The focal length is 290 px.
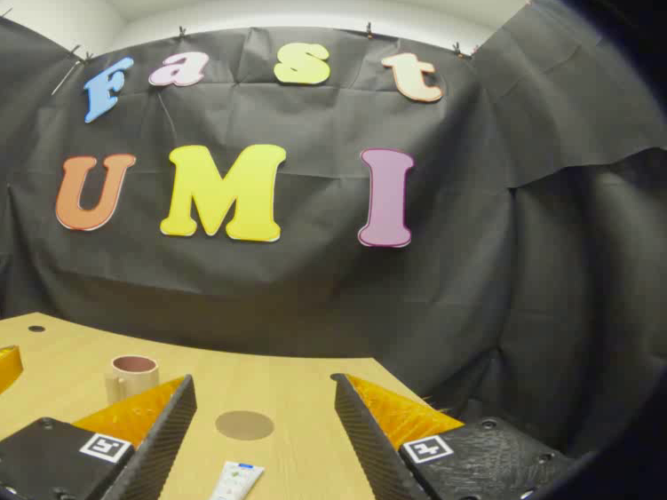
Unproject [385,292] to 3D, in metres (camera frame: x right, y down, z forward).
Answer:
(0.146, 0.132, 0.779)

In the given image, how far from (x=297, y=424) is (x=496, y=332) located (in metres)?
0.72

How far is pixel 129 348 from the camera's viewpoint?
22.12 inches

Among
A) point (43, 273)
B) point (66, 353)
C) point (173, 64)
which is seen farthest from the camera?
point (173, 64)

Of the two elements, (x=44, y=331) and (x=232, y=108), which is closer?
(x=44, y=331)

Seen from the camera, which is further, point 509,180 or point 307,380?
point 509,180

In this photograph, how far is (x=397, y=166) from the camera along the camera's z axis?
2.519 feet

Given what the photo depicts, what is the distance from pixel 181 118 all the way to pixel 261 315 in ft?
2.53

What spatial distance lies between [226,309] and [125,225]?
0.44 meters

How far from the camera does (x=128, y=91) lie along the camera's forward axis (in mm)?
740

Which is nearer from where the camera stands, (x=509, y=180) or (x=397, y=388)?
(x=397, y=388)

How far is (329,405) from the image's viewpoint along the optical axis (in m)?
0.47

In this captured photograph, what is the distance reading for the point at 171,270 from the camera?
28.02 inches

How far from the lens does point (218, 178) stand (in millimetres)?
761

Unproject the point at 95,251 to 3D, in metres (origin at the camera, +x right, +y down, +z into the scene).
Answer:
(-0.741, 0.005, 0.671)

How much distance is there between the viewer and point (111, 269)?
676 millimetres

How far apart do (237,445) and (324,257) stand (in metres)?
0.56

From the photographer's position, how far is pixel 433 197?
79.4cm

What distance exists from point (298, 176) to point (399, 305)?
0.50 m

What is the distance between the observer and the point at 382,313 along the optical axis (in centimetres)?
78.1

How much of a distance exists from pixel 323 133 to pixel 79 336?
100.6 cm

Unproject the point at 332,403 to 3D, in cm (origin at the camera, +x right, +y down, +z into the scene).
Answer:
(1.4, 33.6, 48.3)

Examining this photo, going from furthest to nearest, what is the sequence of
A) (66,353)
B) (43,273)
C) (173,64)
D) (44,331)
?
(173,64) → (43,273) → (44,331) → (66,353)
